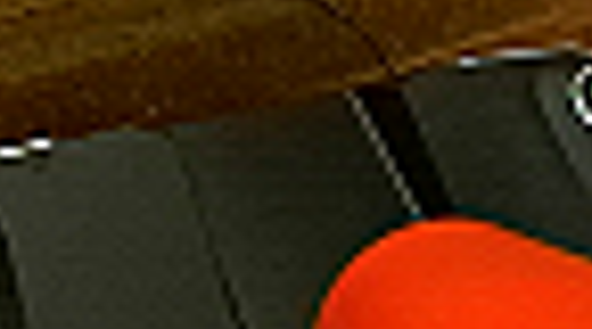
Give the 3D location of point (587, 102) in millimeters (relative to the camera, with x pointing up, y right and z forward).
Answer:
(53, 245, 659)

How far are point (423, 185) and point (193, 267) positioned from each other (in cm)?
20.7

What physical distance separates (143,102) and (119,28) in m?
0.103

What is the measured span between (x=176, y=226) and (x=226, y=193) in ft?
0.290

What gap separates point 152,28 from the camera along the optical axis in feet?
2.145

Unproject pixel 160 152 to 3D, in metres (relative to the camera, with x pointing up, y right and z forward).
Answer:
(0.009, -0.095, 0.510)

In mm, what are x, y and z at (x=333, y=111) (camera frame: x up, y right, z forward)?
(46, 30, 637)

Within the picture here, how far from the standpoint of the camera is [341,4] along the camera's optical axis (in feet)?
2.236

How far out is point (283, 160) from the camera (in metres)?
0.602

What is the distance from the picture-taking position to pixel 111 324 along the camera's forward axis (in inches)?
17.61

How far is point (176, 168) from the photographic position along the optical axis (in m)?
0.507

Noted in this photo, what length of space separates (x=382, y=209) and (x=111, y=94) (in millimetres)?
232

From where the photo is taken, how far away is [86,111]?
57.3cm

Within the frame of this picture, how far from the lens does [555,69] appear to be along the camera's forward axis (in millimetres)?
675

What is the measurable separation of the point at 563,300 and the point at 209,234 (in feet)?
1.295

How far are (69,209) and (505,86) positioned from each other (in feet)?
1.254

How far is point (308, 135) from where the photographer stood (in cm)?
62.1

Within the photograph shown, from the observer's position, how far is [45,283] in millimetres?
443
